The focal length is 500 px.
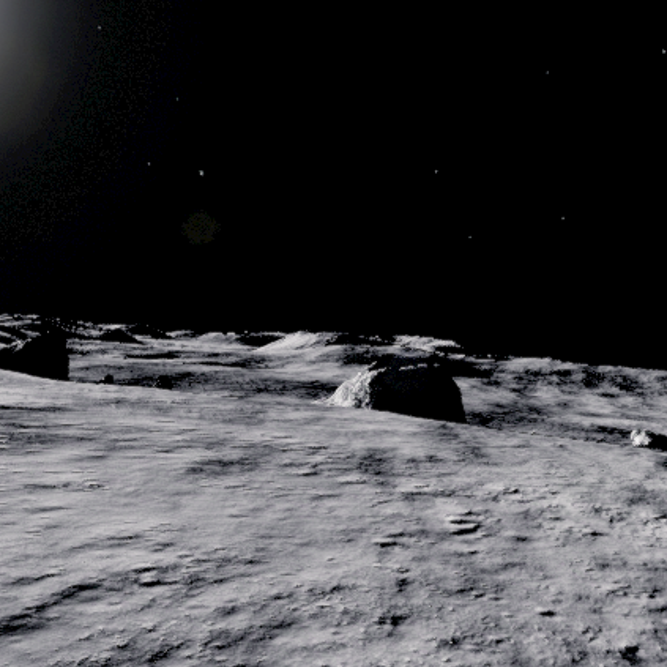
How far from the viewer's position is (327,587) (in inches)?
454

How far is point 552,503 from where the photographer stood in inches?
841

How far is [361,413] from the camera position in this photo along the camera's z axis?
4539cm

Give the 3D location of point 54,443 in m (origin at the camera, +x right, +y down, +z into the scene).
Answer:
(-13.09, 5.19, 22.90)

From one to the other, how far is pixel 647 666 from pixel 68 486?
53.0 feet

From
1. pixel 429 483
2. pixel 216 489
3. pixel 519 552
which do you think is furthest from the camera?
pixel 429 483

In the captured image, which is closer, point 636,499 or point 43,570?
point 43,570

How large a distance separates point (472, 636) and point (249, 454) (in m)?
16.4

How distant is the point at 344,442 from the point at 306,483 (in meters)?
10.2

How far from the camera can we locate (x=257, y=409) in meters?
41.6

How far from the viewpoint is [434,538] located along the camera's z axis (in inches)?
619

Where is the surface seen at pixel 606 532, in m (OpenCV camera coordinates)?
(8.87, 6.52, 18.22)

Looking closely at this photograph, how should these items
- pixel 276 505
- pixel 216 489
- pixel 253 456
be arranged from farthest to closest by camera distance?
pixel 253 456 → pixel 216 489 → pixel 276 505

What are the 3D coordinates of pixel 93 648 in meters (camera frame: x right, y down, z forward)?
(-3.90, 5.07, 8.24)

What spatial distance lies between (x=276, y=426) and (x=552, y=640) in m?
25.2

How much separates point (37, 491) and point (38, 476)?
185cm

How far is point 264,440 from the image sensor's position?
95.6 ft

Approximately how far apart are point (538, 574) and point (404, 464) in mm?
12934

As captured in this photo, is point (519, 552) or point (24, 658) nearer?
point (24, 658)

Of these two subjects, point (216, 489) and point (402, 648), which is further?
point (216, 489)

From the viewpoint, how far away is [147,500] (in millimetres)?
16347

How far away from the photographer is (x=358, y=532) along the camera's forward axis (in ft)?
51.0

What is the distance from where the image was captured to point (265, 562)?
12514mm
